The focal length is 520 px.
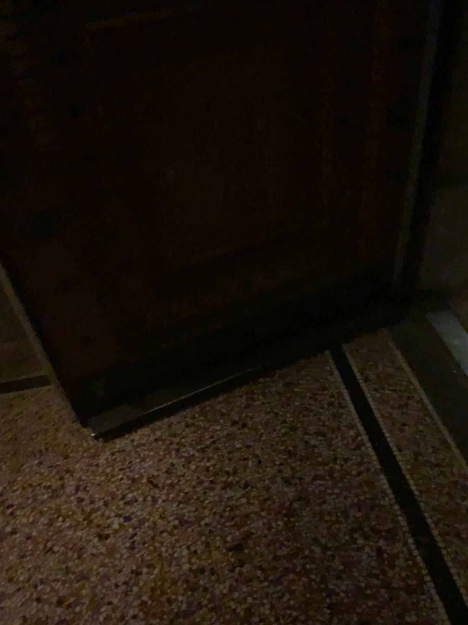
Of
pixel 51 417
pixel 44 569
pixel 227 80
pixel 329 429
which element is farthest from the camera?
pixel 51 417

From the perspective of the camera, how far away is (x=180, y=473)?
156 centimetres

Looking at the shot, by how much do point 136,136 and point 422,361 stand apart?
121 centimetres

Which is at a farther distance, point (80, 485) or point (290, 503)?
point (80, 485)

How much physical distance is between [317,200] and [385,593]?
1.08 metres

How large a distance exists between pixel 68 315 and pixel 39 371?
0.65m

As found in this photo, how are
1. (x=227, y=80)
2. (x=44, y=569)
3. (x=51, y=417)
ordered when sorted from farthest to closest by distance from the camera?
1. (x=51, y=417)
2. (x=44, y=569)
3. (x=227, y=80)

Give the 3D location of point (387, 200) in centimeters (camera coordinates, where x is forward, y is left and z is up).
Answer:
(171, -51, 35)

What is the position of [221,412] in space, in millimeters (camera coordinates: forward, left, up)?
(1725, 37, -355)

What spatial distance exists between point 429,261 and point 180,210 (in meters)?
1.11

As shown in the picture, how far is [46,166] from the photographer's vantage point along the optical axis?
1.14 meters

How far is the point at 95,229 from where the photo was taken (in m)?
1.29

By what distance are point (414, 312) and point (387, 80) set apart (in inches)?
35.3

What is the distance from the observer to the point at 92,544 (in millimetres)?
1414

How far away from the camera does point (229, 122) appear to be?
131 centimetres

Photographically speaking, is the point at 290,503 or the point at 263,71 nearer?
the point at 263,71

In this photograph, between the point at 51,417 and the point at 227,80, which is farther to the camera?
the point at 51,417

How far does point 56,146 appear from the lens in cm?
112

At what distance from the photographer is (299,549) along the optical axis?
135 centimetres

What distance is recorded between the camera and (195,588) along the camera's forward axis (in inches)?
51.4

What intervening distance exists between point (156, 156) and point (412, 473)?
1.12 meters

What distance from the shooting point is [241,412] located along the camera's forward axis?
1719 millimetres

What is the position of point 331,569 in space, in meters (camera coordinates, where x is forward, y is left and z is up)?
(1.31, -0.25, -0.66)
